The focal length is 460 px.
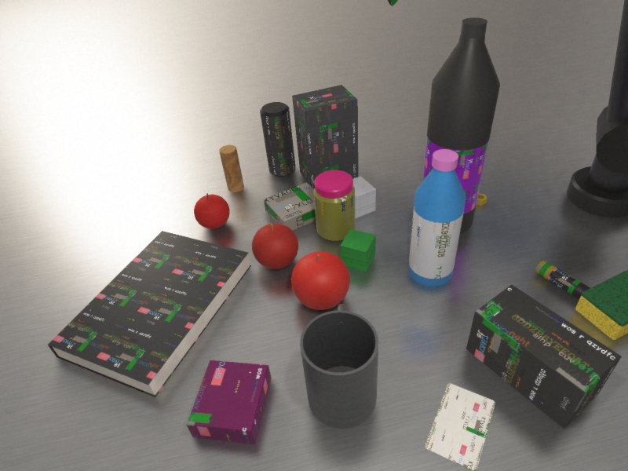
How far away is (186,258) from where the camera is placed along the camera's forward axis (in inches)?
27.50

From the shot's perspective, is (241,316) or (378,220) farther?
(378,220)

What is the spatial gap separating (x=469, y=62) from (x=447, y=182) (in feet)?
0.52

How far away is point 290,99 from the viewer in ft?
3.84

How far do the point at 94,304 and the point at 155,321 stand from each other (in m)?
0.10

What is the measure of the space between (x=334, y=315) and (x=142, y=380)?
0.24 metres

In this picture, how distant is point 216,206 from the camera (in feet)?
2.50

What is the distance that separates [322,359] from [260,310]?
139 mm

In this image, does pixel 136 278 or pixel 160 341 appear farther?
pixel 136 278

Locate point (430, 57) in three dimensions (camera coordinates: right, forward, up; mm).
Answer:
(332, 1316, 506)

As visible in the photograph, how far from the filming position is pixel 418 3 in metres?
1.73

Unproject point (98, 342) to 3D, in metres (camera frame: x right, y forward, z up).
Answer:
(-0.275, 0.589, -0.137)

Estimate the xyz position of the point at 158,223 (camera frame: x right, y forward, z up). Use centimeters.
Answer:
(-27.4, 81.7, 2.2)

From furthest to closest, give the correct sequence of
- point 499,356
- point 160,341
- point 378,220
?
point 378,220 → point 160,341 → point 499,356

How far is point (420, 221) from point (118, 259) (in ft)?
1.58

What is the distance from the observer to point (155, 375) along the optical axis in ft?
1.79

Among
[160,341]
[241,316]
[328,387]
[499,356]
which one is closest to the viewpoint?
[328,387]

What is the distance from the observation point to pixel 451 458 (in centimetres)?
47.8

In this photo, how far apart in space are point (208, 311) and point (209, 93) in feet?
2.58

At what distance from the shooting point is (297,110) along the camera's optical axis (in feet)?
2.61

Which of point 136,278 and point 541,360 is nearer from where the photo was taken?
point 541,360

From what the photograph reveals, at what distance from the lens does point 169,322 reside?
1.990ft

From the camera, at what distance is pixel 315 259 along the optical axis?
2.006 ft
